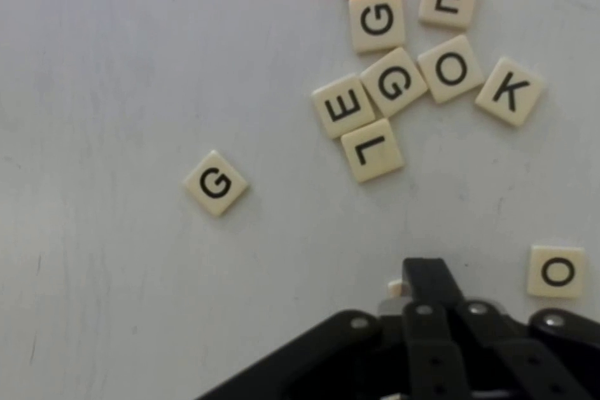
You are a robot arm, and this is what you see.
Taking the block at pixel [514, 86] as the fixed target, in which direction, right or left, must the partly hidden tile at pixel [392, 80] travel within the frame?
Right

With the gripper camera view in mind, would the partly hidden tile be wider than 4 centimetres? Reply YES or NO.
NO

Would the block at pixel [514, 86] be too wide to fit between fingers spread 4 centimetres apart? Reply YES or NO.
NO

